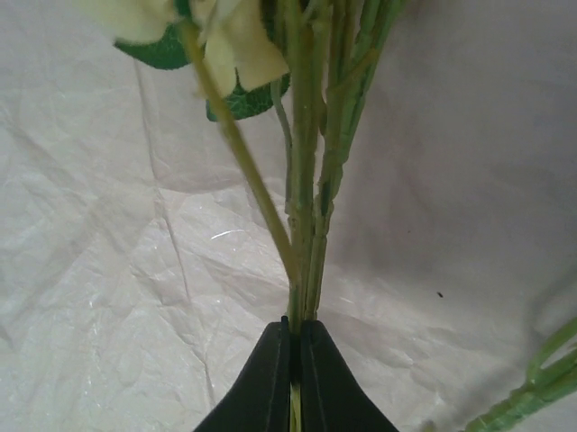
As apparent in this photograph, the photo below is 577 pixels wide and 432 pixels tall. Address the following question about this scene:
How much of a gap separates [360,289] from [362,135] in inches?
2.04

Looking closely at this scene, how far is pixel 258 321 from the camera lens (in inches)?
5.13

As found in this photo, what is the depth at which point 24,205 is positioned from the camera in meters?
0.146

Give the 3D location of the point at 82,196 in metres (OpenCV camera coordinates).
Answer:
(-0.081, -0.008, 0.139)

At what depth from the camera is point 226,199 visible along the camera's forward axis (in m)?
0.126

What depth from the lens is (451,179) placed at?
0.111 metres

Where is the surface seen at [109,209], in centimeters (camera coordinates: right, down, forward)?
(-6.9, -0.3, 13.7)

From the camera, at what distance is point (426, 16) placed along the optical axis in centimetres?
10.6

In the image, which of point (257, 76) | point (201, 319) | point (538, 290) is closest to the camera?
point (257, 76)

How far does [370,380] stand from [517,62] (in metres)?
0.113

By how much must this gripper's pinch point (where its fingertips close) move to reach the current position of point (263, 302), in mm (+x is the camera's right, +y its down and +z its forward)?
(-10, -2, 33)

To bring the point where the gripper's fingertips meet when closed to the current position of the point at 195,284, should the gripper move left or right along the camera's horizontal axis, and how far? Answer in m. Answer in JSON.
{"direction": "left", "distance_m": 0.037}

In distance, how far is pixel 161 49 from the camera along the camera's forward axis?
0.087 metres

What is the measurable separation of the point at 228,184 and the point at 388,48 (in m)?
0.069

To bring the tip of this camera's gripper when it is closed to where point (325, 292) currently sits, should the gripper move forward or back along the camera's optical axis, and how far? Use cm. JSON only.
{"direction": "forward", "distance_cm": 2.8}

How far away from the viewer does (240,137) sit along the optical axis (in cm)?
11.9

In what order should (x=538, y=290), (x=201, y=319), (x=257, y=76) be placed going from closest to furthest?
(x=257, y=76)
(x=538, y=290)
(x=201, y=319)

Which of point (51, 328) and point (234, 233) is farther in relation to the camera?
point (51, 328)

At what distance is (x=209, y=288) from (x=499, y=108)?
0.114 meters

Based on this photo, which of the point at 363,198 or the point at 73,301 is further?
the point at 73,301

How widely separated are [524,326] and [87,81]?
0.176 meters

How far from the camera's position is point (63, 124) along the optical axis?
5.41 inches

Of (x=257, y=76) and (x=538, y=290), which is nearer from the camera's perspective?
(x=257, y=76)

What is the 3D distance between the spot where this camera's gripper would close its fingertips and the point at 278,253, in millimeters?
36

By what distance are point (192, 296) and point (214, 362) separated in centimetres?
2.7

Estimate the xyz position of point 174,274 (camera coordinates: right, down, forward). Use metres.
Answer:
(-0.042, 0.022, 0.135)

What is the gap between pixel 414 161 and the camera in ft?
0.369
